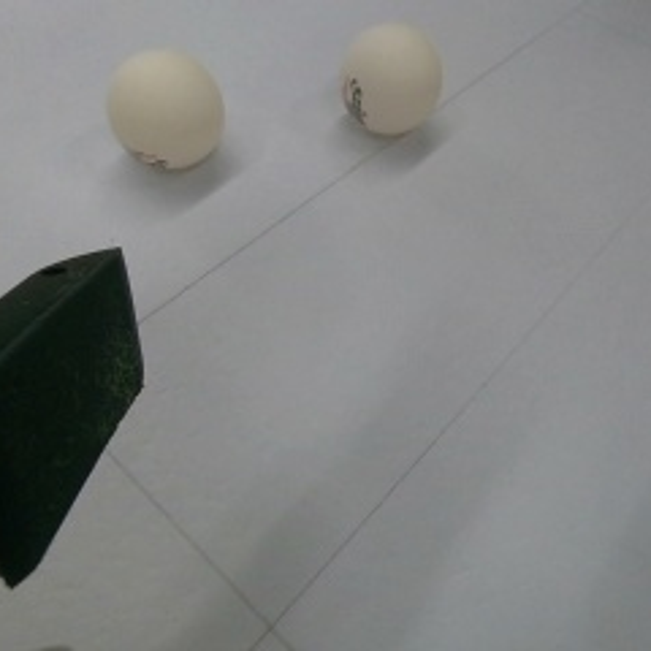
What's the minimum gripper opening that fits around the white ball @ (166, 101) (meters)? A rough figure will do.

0.04

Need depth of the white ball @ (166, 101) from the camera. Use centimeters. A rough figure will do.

19

